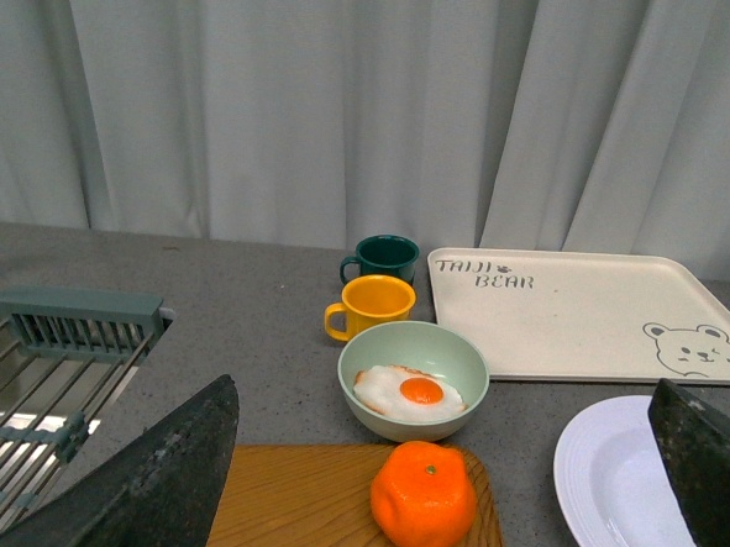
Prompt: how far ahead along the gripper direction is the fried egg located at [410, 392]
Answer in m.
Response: ~0.273 metres

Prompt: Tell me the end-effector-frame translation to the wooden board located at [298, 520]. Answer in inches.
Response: 3.1 inches to the left, then 9.8 inches down, then 6.0 inches forward

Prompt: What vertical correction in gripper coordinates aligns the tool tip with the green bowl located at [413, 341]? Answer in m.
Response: 0.213 metres down

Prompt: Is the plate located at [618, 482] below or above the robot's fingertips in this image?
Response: Below

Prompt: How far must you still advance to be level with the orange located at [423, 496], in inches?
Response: ~5.3 inches

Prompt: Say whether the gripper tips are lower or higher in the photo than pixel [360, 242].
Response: Lower

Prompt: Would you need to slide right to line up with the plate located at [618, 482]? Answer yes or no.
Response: Yes

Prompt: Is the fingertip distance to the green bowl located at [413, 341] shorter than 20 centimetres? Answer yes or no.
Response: No

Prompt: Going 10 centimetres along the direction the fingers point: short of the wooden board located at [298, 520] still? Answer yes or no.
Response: Yes

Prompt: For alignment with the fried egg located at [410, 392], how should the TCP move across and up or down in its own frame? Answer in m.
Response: 0.005 metres to the right, then 0.230 metres down

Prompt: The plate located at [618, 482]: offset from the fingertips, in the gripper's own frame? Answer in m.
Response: 0.175 metres to the right, then 0.263 metres down, then 0.198 metres forward

